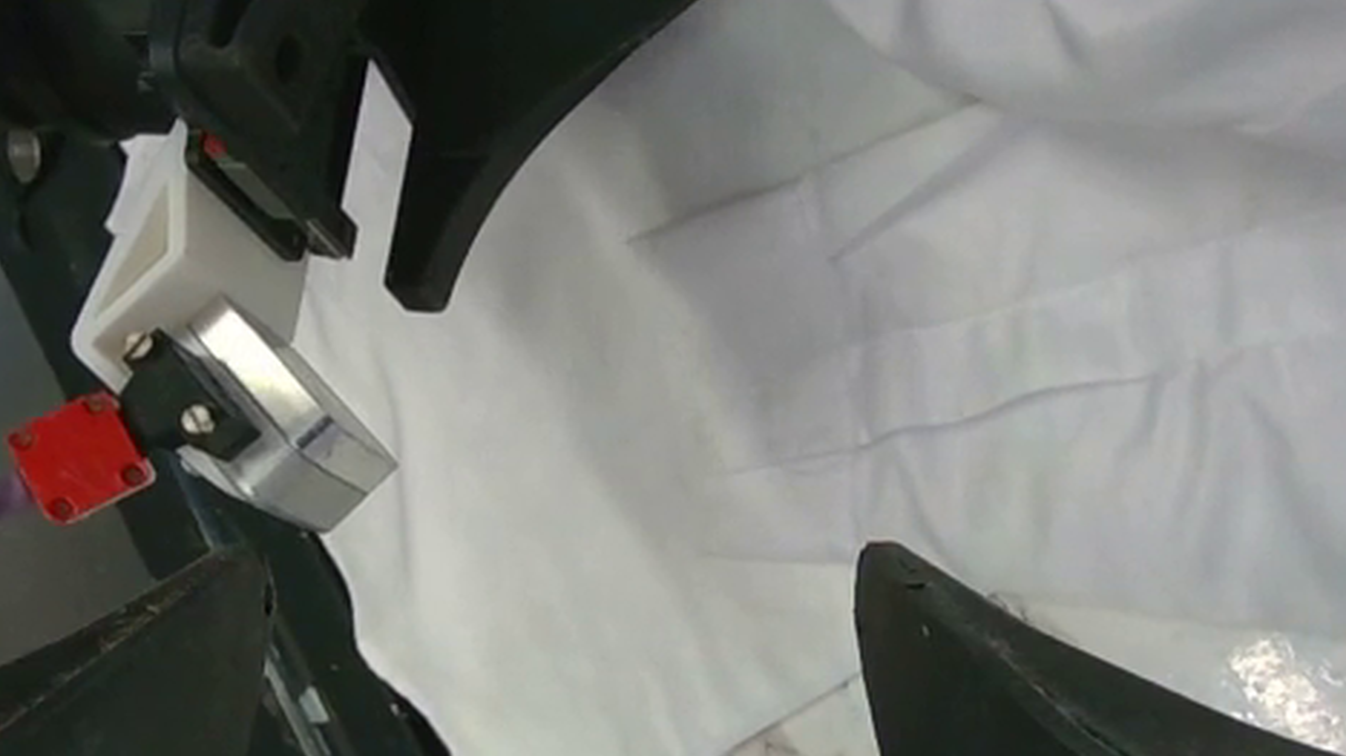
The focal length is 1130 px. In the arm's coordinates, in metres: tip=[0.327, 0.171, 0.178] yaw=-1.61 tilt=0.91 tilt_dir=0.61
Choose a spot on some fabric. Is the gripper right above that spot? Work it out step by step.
Fabric: pixel (1045, 237)
Going straight down, the gripper lands at: (980, 404)
Error right in the picture ~ 0.013 m
Error up in the picture ~ 0.040 m
Picture right, in the arm's axes = (cos(yaw), sin(yaw)) = (cos(-1.61), sin(-1.61)) = (-0.039, -0.999)
Picture up, in the arm's axes = (-sin(yaw), cos(yaw)) = (0.999, -0.039)
Move = error right * picture right + error up * picture up = 0.013 * (-0.039, -0.999) + 0.040 * (0.999, -0.039) = (0.039, -0.015) m
Target = tip + move = (0.327, 0.171) + (0.039, -0.015) = (0.366, 0.156) m
Length of the move = sqrt(0.039**2 + (-0.015)**2) = 0.042 m
Lined up (within 0.02 m)? 0.042 >= 0.02, so no
